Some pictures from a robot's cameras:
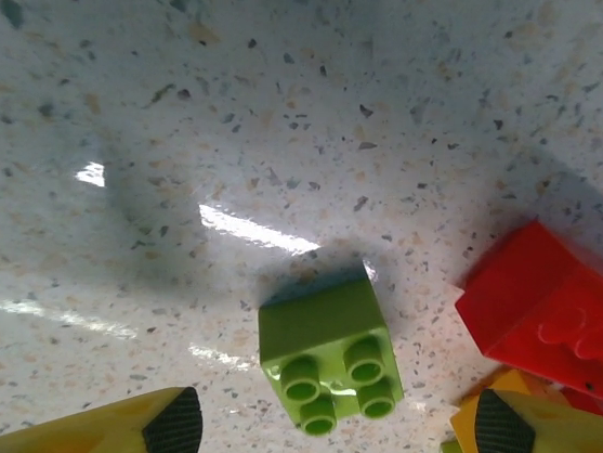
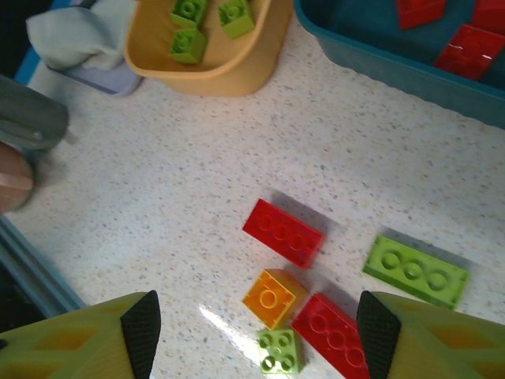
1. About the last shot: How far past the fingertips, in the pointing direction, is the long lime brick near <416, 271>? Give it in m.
0.104 m
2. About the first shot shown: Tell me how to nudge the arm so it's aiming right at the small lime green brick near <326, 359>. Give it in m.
0.003 m to the left / 0.005 m up
